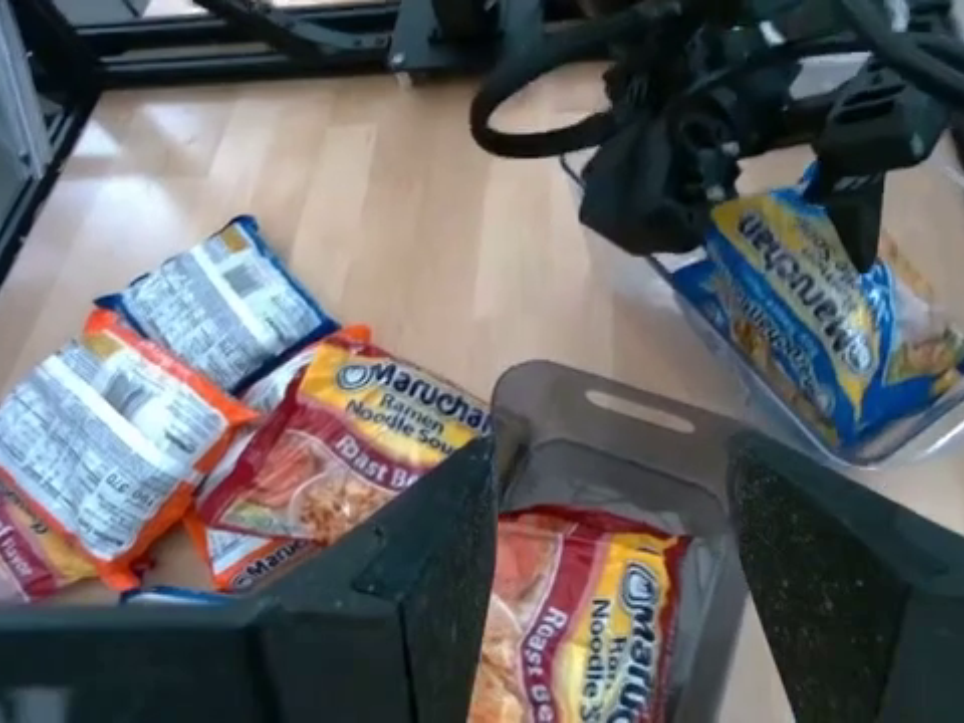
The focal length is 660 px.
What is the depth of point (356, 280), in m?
0.46
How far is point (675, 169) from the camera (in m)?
0.25
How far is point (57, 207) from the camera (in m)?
0.53
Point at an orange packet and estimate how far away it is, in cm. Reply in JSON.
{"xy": [107, 434], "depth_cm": 35.3}
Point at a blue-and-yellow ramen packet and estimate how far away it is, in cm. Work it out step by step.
Location: (852, 344)
Edge pixels: (737, 200), (912, 412)
Span in the image = sqrt((912 - 737)**2 + (412 - 200)**2) = 275 px
True span ~ 14.7 cm
Depth = focal length * true span / span in the image = 660 * 14.7 / 275 = 35.3 cm
